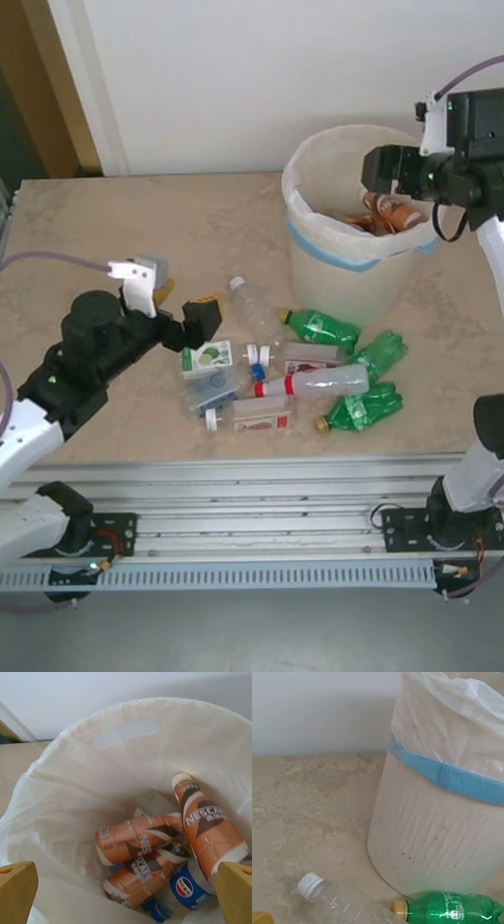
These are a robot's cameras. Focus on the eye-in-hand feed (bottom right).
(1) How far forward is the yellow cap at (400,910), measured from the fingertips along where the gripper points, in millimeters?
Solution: Depth-wise, along the approach, the yellow cap at (400,910) lies in front of the fingers by 210 millimeters.
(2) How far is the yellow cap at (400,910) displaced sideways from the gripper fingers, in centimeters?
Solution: The sideways correction needed to align the end effector with the yellow cap at (400,910) is 2.0 centimeters left.
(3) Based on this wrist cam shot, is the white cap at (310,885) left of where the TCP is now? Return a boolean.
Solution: true
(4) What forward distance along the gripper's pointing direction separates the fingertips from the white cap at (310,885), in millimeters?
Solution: Measured along the approach axis, the fingertips are short of the white cap at (310,885) by 214 millimeters.
